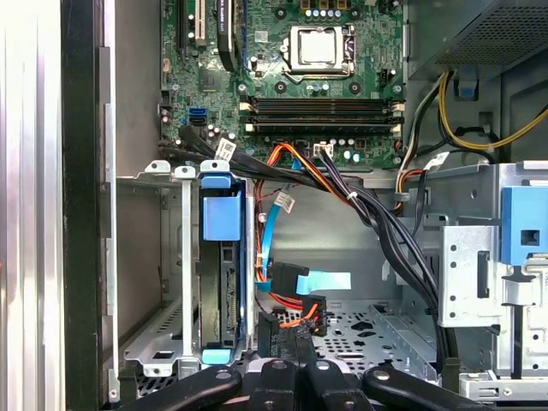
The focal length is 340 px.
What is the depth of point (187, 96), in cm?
33.8
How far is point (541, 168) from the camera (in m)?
0.19
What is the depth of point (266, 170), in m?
0.28
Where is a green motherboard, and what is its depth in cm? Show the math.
Position in the image: (364, 27)
Edges: (162, 84), (402, 84)
Span in the image = 402 - 162 = 240 px
True span: about 24.3 cm
Distance = focal length * true span / span in the image = 340 * 24.3 / 240 = 34.4 cm
